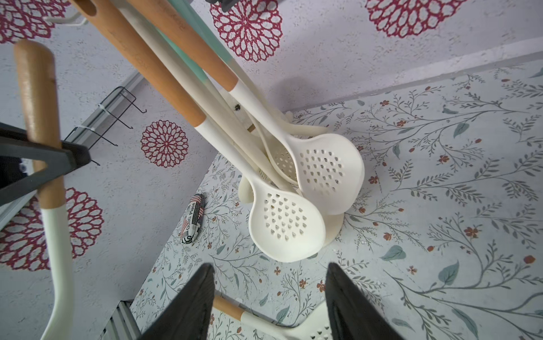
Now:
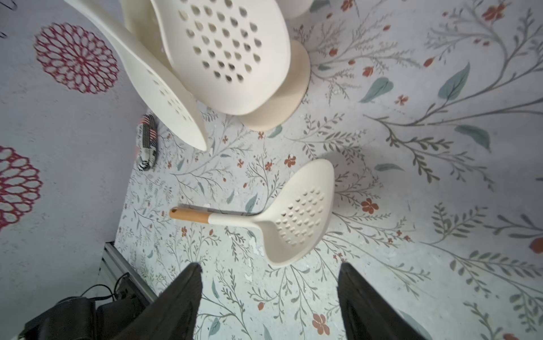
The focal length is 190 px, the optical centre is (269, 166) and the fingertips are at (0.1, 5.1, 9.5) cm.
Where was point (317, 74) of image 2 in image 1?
[349, 221]
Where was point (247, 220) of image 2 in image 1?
[278, 331]
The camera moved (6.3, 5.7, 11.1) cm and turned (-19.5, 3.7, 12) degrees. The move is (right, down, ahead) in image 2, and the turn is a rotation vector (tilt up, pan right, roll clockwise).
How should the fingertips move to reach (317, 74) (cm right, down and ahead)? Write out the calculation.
Same point in image 1: (349, 221)
Lens distortion: small, but non-square pixels can throw off triangulation
Estimated depth: about 25.3 cm
Right of the camera: about 6.4 cm
Down from the camera: about -11.4 cm
From the fingertips = (right, down, depth) - fingertips = (6.4, -11.4, 25.3) - (0.1, 5.1, 9.5) = (6.3, -16.5, 15.8) cm
Between the fingers? no
